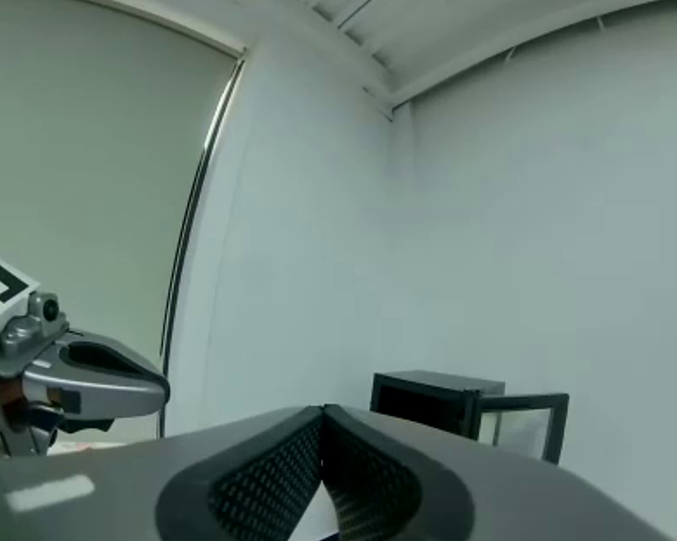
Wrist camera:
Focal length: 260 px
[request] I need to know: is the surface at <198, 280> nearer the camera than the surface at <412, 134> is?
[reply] yes
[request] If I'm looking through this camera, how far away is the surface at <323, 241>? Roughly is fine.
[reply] roughly 1.2 m
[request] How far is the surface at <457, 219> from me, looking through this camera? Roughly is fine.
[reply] roughly 1.3 m
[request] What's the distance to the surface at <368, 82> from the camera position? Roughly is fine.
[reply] roughly 1.5 m
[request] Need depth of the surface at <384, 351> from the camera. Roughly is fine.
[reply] roughly 1.4 m
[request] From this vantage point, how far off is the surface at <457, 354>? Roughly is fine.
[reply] roughly 1.1 m
